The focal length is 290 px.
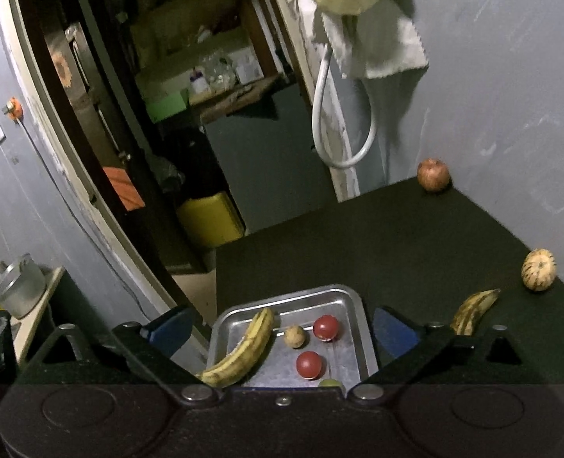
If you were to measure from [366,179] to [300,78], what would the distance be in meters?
0.360

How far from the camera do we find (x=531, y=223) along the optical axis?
0.313m

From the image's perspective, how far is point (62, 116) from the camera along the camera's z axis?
25.05 inches

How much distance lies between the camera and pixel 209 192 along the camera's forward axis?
174.5 centimetres

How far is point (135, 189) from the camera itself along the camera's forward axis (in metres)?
1.463

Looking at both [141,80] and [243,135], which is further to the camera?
[141,80]

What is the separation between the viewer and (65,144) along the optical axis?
2.119ft

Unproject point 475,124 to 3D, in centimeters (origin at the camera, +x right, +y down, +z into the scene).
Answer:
(30.8, -17.0, 37.0)

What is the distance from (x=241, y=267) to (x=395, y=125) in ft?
1.633

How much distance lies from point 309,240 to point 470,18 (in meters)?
0.454

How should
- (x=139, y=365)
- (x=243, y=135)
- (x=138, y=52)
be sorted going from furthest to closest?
(x=138, y=52), (x=243, y=135), (x=139, y=365)

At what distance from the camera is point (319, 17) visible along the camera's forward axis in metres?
0.424

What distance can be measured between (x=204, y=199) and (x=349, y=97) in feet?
3.949

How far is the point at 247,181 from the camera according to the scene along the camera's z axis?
1212 mm

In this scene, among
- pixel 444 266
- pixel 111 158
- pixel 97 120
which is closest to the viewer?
pixel 444 266

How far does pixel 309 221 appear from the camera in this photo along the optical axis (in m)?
0.556

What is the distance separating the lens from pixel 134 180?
1.431 meters

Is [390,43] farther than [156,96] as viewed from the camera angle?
No

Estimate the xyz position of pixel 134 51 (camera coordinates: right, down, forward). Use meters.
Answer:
(-0.985, -1.192, 1.508)

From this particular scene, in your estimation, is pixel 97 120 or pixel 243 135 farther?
pixel 97 120

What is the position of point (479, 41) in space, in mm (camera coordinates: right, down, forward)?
(272, -263, 274)

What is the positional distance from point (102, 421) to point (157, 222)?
5.507 feet

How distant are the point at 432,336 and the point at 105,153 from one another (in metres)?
1.686
